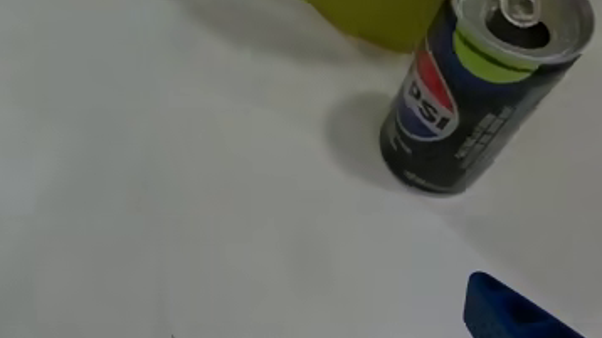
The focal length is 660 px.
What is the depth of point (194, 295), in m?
0.272
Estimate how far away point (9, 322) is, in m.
0.257
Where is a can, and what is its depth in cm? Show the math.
Pixel: (500, 37)
Edge pixels: (420, 44), (536, 106)
Size in pixels = √((536 − 420)² + (106 − 44)²) = 132 px
Actual size ≈ 4.8 cm
Distance = focal length × actual size ÷ size in pixels = 660 × 4.8 ÷ 132 = 24.0 cm
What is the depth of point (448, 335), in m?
0.270
